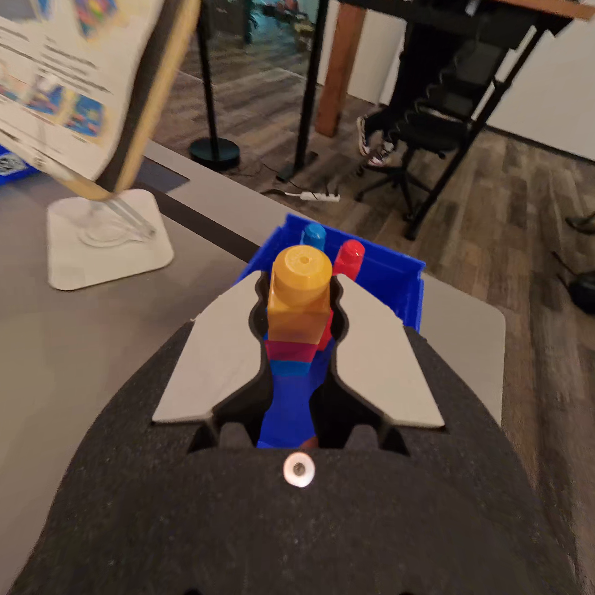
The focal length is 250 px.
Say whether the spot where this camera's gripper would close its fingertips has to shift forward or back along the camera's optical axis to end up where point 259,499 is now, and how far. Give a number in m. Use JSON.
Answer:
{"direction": "back", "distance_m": 0.098}

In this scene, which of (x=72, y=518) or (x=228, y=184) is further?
(x=228, y=184)

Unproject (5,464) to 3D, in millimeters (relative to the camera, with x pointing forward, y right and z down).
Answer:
(244, -286, 163)

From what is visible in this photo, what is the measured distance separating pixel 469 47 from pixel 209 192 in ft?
4.981

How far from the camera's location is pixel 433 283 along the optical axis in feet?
1.554

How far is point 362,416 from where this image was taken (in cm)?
6.6

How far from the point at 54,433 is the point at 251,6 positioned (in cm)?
570.6

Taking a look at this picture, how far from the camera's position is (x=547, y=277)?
66.76 inches

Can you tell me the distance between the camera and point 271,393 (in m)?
0.079

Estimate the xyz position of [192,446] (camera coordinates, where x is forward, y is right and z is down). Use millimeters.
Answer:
(57, -24, 34)

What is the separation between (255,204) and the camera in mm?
541

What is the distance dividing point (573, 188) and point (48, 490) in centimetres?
414.6

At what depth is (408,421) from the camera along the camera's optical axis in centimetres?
6.2

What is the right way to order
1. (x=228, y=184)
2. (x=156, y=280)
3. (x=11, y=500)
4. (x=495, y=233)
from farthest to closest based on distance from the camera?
(x=495, y=233) → (x=228, y=184) → (x=156, y=280) → (x=11, y=500)

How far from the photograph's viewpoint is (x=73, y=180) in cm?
26.0

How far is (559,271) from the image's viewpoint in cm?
175.5

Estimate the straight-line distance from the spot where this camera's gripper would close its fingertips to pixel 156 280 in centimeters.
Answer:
33.5

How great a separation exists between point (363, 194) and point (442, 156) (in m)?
0.532

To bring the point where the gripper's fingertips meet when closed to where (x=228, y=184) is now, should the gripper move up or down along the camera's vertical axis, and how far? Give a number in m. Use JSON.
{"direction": "up", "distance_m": 0.248}

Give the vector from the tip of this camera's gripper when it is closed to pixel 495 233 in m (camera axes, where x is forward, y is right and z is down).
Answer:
(1.781, 1.529, -0.483)

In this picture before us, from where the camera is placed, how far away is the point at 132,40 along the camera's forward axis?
224 mm

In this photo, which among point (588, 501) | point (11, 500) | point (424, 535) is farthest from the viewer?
point (588, 501)

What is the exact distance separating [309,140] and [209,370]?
2773 mm

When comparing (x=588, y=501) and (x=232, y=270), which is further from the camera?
(x=588, y=501)

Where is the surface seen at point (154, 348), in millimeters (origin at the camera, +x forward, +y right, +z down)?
(331, -189, 68)

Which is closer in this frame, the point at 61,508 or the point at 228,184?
the point at 61,508

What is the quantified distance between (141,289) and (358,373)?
40.0cm
